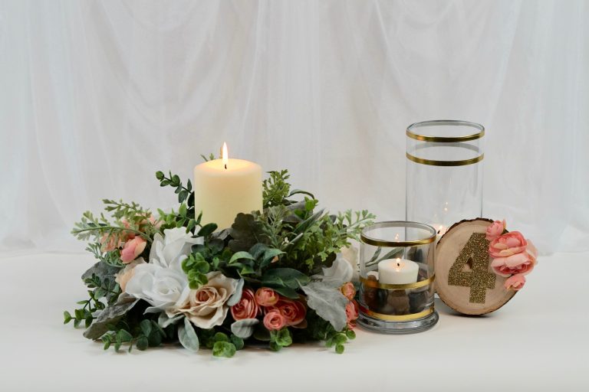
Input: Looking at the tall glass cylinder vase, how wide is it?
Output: 0.09 m
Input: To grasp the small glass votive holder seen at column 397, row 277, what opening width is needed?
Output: 0.08 m
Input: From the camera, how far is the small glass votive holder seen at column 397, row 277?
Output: 1.45 m
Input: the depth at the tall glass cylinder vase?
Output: 1.61 m
